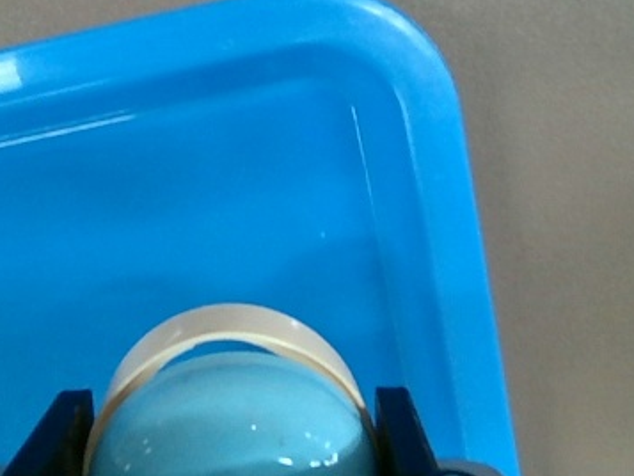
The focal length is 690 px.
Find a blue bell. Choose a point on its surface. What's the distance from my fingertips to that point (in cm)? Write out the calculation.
Where the fingertips would meet: at (232, 416), depth ≈ 16.4 cm
Blue bell: at (233, 457), depth ≈ 11.9 cm
Forward = object depth − fingertip depth = 11.9 − 16.4 = -4.5 cm
Right of the fingertips ≈ 0.3 cm
Down from the fingertips ≈ -0.9 cm
Straight-line distance = √(forward² + right² + down²) = √((-4.5)² + 0.3² + (-0.9)²) = 4.6 cm
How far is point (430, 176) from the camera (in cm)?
16.9
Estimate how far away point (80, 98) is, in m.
0.18
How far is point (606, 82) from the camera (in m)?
0.19
